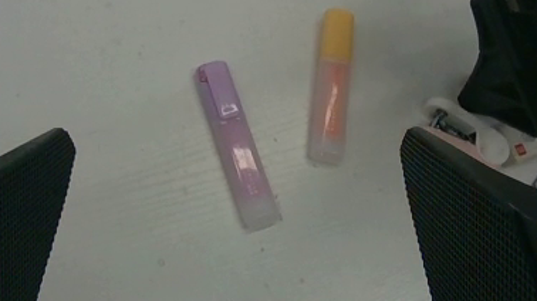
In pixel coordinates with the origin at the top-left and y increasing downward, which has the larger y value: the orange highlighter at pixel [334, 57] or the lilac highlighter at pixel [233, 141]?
The lilac highlighter.
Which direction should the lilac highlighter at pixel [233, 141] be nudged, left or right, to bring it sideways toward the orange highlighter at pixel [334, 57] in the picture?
Right.
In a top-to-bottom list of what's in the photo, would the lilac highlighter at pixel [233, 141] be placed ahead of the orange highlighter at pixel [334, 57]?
No.
